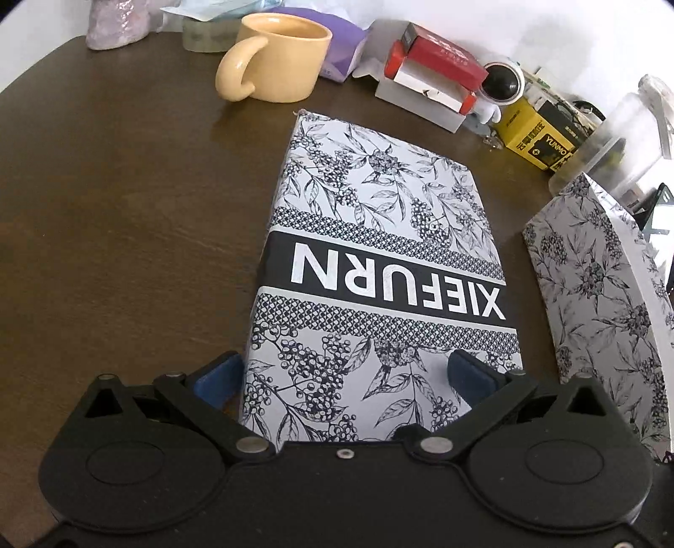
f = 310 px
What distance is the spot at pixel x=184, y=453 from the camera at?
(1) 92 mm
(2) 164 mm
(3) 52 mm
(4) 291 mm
3
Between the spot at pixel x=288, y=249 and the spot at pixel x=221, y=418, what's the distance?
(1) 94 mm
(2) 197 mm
1
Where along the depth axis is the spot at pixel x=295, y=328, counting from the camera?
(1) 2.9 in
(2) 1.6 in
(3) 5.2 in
3
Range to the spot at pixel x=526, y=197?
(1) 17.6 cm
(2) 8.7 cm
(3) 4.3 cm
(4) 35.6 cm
4
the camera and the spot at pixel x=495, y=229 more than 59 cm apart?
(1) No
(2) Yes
1
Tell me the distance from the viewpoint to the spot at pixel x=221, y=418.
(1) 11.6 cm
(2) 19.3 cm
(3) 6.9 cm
3
